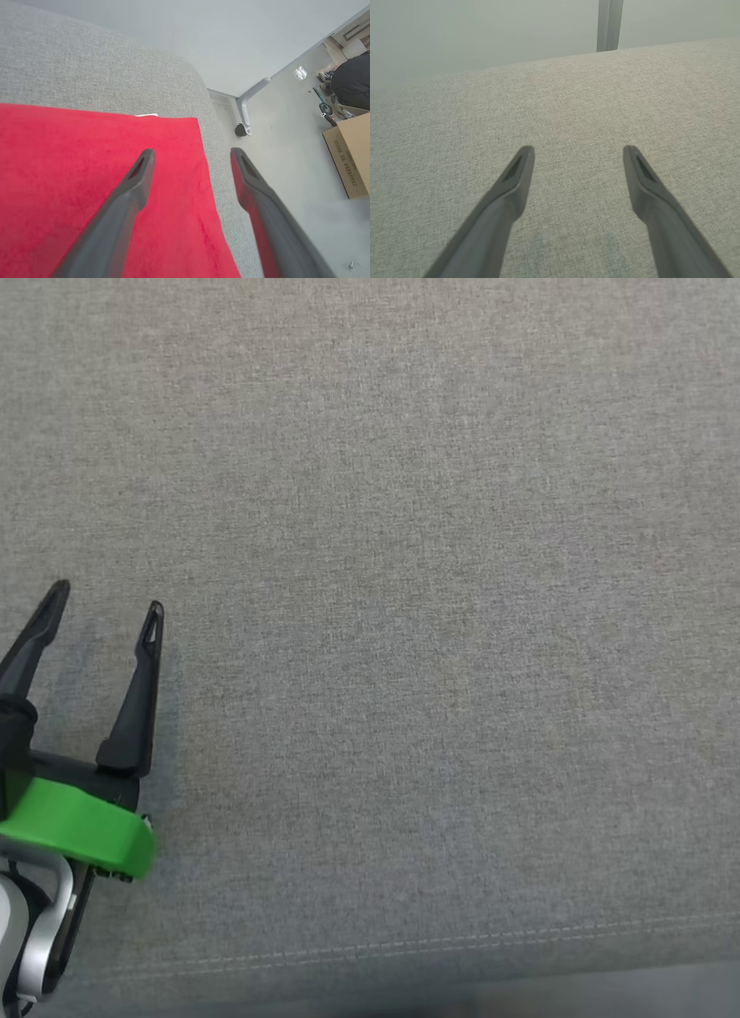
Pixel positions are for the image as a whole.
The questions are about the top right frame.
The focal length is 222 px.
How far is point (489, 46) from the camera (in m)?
0.58
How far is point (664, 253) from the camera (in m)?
0.06
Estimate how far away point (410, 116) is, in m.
0.24
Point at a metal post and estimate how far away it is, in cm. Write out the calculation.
Pixel: (609, 15)
Edge pixels: (598, 16), (621, 18)
Apparent size = √((621 - 598)² + (18 - 16)²) = 23 px
Real size ≈ 6.9 cm
Depth = focal length · real size / apparent size = 222 · 6.9 / 23 = 66.6 cm
